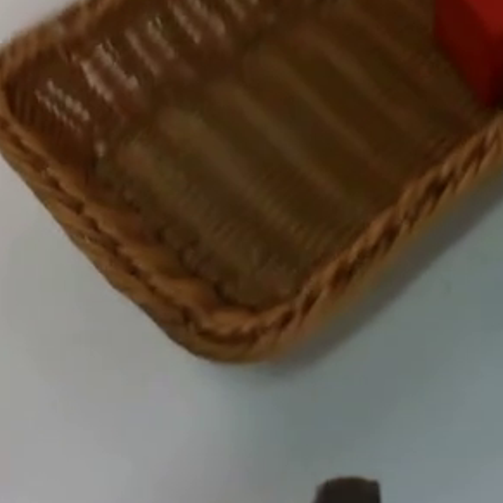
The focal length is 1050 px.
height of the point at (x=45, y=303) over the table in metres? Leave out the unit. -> 0.000
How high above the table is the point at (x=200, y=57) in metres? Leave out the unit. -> 0.021
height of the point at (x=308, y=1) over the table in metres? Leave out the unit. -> 0.017
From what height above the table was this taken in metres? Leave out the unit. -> 0.405
